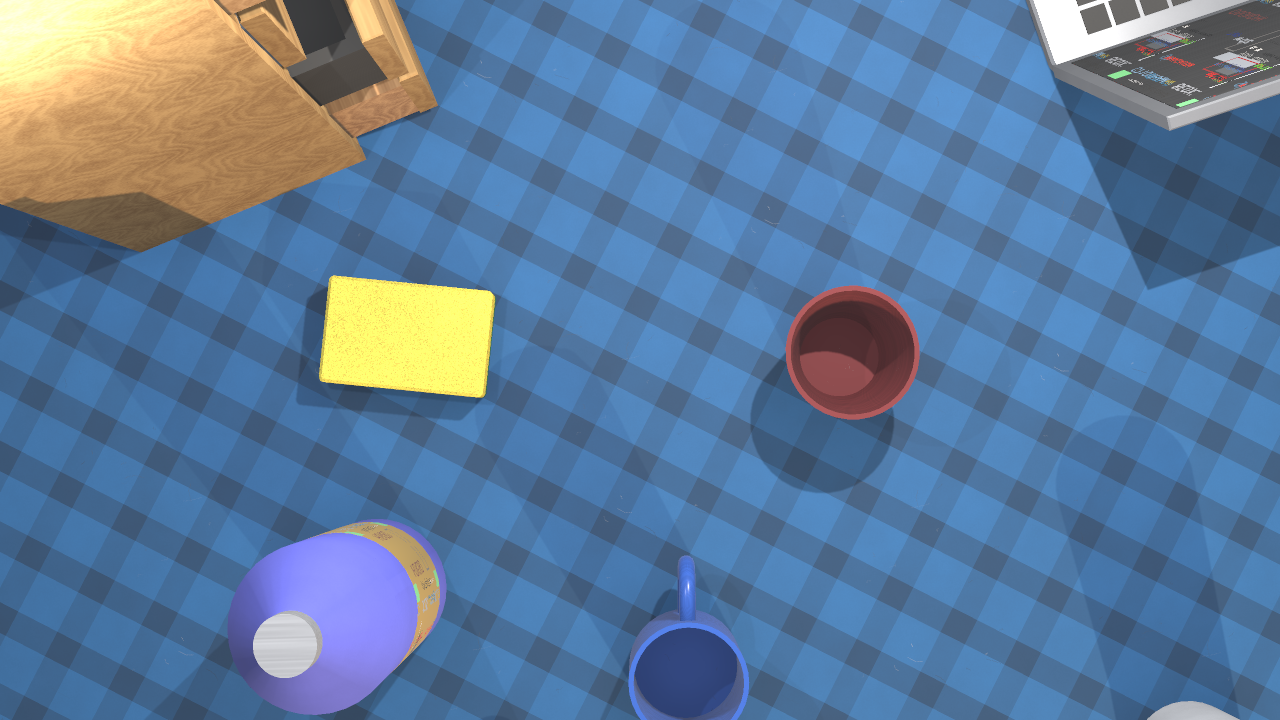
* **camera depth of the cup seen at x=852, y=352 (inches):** 47.3
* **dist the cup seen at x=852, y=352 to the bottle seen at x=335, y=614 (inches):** 16.4
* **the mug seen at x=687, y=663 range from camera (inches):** 47.0
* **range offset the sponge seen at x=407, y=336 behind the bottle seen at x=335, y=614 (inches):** 9.9
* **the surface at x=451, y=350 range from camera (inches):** 46.2
